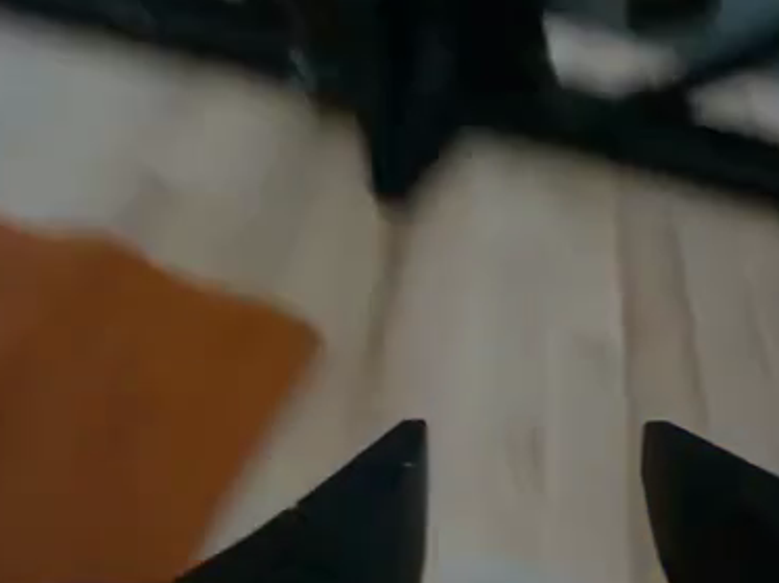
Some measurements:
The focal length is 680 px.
**Question:** How big is the sideways gap from the hand to the orange cloth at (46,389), and which way?
**Answer:** 0.188 meters left

**Question:** What's the remaining forward stroke to the orange cloth?
**Answer:** 0.157 meters

